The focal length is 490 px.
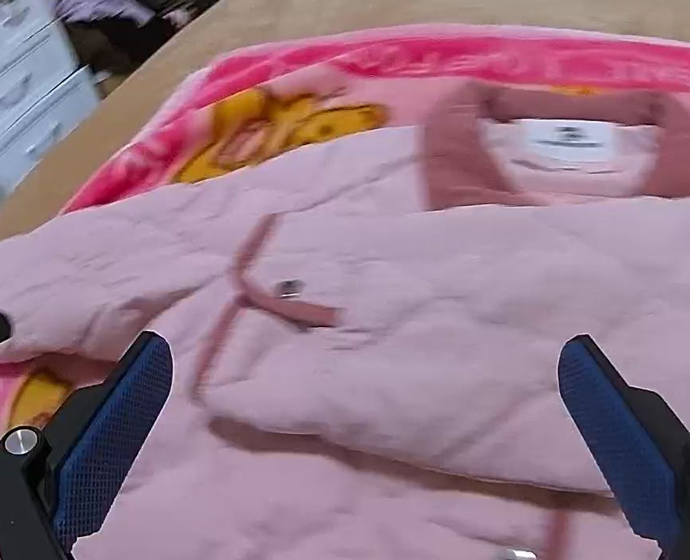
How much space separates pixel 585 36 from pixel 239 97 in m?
0.429

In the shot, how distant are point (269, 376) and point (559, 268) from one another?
159 mm

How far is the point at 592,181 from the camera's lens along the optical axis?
317mm

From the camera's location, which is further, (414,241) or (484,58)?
(484,58)

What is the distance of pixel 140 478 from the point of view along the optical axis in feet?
0.836

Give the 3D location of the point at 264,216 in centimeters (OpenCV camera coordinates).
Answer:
(-5.8, -4.4, 34.1)

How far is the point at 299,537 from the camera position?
21.9 cm

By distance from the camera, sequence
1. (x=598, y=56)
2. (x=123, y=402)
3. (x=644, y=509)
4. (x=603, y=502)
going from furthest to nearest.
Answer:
(x=598, y=56) > (x=603, y=502) > (x=123, y=402) > (x=644, y=509)

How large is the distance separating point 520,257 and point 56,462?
23.4 centimetres

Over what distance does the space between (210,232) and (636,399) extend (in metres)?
0.339

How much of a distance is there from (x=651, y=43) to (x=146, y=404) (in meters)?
0.621

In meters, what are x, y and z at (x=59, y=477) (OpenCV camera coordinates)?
(-0.049, 0.036, 0.069)

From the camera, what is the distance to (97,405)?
0.285 feet

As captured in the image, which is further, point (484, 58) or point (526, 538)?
point (484, 58)

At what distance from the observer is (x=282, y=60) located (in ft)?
2.018

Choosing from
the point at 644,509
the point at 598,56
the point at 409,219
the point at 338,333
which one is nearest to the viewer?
the point at 644,509

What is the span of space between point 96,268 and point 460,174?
30.0 centimetres

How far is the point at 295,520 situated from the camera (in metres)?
0.226

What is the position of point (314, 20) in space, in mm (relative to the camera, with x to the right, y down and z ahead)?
(-59, -460, 779)

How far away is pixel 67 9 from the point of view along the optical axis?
1303 mm

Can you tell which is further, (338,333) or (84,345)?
(84,345)

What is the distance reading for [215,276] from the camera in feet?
1.123

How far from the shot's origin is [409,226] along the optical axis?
0.970 feet
